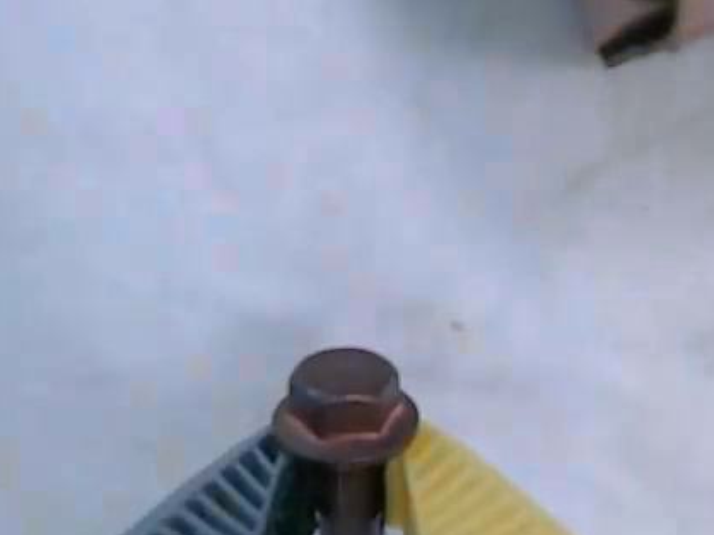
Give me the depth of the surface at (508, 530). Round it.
10 cm.
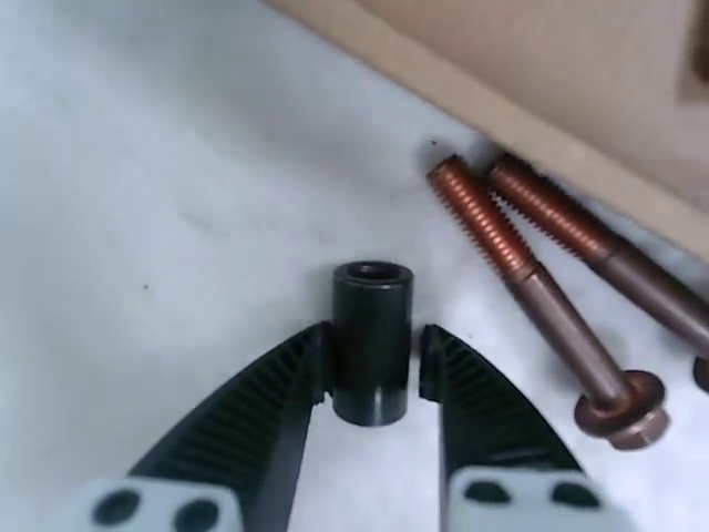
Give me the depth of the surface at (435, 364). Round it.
11 cm.
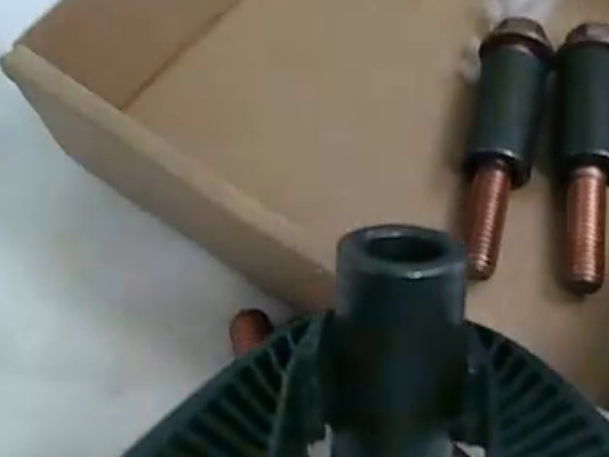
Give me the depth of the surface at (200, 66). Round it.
24 cm.
